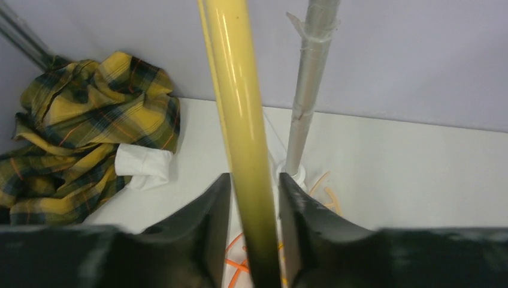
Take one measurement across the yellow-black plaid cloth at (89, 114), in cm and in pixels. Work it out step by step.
True span ≈ 28.9 cm
Endpoints: (89, 60), (89, 213)
Span in the image = 213 − 60 = 153 px
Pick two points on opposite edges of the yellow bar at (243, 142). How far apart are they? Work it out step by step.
True span ≈ 1.5 cm
Endpoints: (228, 145), (265, 140)
Span in the image = √((265 − 228)² + (145 − 140)²) = 37 px
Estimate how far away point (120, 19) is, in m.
0.424
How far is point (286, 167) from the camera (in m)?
0.452
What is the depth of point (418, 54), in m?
0.402
